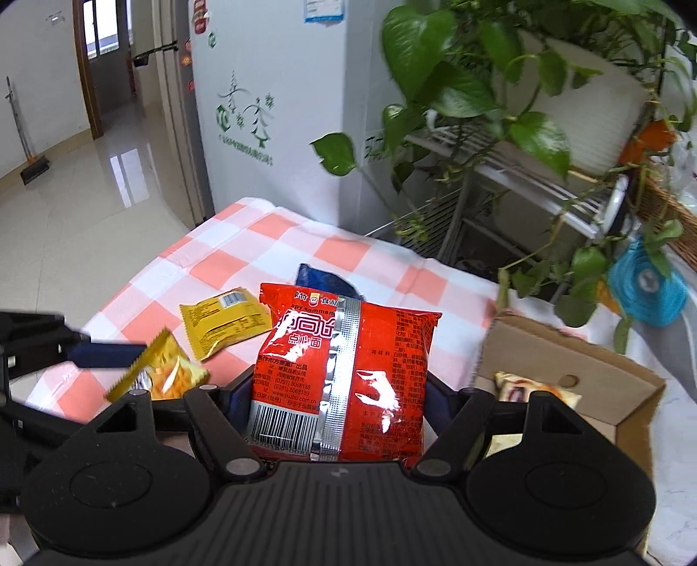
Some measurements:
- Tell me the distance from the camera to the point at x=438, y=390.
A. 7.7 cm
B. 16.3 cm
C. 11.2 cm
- C. 11.2 cm
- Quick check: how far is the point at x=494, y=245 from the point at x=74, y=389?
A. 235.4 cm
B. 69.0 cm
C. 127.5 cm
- B. 69.0 cm
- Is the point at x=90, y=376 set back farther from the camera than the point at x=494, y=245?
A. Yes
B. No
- B. No
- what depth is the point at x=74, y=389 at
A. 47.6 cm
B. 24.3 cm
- B. 24.3 cm
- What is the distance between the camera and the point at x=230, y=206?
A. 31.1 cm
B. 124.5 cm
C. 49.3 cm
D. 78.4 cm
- C. 49.3 cm
